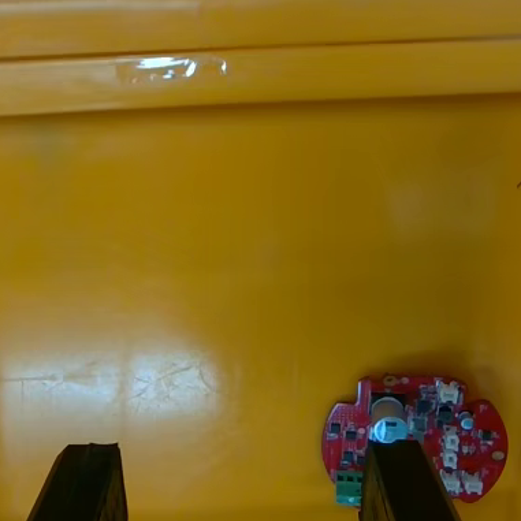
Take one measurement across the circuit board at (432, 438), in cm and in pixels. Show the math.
True size ≈ 8.9 cm
Edge pixels: (323, 441), (506, 437)
Size in pixels = √((506 − 323)² + (441 − 437)²) = 183 px
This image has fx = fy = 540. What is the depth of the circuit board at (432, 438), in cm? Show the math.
Distance = focal length × true size / size in pixels = 540 × 8.9 / 183 = 26.3 cm
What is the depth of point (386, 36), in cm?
14.9
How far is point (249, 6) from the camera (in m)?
0.15
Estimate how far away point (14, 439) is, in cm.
27.3
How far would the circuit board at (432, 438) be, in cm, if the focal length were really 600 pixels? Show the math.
Distance = focal length × true size / size in pixels = 600 × 8.9 / 183 = 29.2 cm
